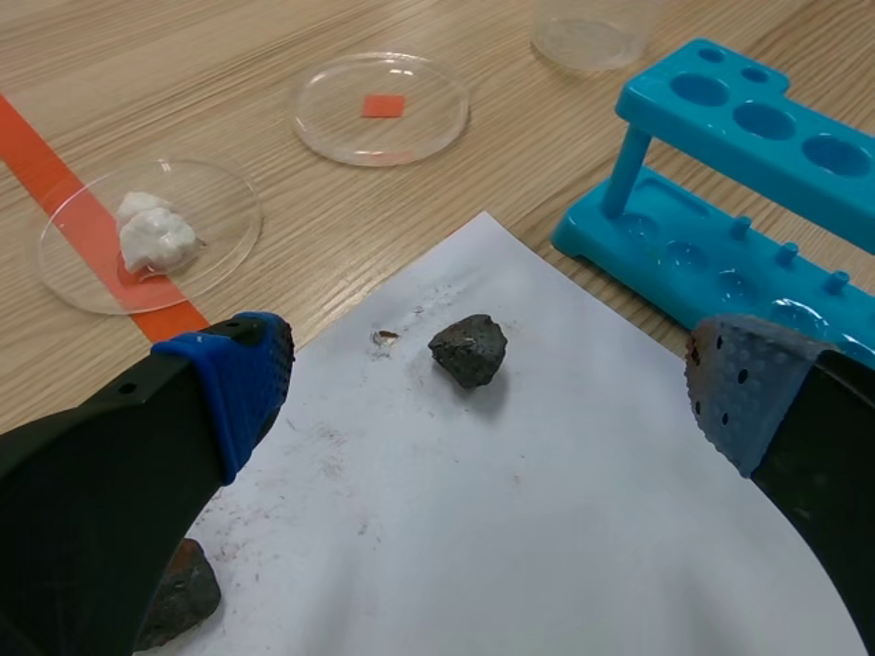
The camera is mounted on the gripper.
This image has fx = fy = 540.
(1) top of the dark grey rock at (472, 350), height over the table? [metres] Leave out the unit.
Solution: 0.019
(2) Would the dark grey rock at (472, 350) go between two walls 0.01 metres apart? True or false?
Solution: False.
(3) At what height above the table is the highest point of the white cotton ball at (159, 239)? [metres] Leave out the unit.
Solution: 0.016
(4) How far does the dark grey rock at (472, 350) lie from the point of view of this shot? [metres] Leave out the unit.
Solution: 0.176
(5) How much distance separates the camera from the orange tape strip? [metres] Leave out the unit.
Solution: 0.229
